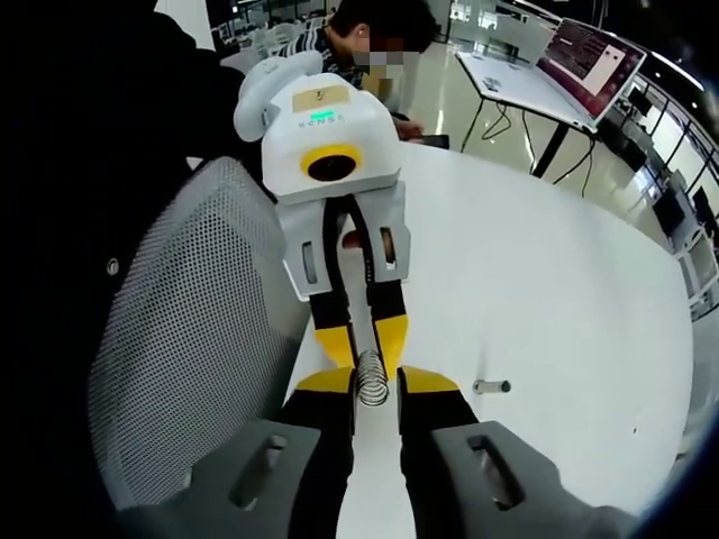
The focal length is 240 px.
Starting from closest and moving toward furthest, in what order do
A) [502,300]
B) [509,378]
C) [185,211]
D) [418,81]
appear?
[185,211] → [509,378] → [502,300] → [418,81]

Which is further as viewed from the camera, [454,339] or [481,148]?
[481,148]

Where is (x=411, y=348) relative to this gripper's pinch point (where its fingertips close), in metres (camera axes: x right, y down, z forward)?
(0.041, 0.025, 0.108)

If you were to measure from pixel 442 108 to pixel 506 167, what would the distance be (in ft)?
7.05

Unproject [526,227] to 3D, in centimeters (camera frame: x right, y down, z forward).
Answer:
(24.6, -5.9, 30.8)

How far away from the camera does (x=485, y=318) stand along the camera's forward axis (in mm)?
245

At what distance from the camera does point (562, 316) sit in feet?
0.78

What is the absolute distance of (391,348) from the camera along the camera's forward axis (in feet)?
0.47

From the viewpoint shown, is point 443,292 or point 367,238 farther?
point 443,292

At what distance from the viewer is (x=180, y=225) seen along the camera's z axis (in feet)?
0.44

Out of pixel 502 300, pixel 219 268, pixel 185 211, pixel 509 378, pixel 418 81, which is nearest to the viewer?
pixel 185 211

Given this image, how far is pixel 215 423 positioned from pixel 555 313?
1.363 feet

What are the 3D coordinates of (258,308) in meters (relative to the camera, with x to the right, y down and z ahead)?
(-0.107, 0.042, 0.213)

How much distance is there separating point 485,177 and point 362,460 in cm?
44.3

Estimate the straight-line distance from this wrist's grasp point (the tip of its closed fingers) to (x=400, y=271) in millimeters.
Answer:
62

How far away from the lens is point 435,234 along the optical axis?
30.2 centimetres

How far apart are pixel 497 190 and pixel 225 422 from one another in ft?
1.60

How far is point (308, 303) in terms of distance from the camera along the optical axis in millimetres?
266

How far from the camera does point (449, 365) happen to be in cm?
22.3

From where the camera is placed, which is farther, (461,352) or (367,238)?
(461,352)

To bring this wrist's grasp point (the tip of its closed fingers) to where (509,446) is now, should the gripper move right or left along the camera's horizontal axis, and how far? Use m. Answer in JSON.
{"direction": "right", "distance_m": 0.034}

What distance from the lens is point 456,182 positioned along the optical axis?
0.35 metres

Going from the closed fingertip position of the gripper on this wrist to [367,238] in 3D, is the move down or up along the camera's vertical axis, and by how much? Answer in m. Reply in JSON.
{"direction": "up", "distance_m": 0.078}

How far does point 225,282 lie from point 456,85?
3.22 m

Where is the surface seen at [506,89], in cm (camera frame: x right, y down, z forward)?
(23.9, -30.6, 27.4)

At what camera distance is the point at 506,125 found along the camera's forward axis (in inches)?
66.90

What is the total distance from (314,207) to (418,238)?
0.621 feet
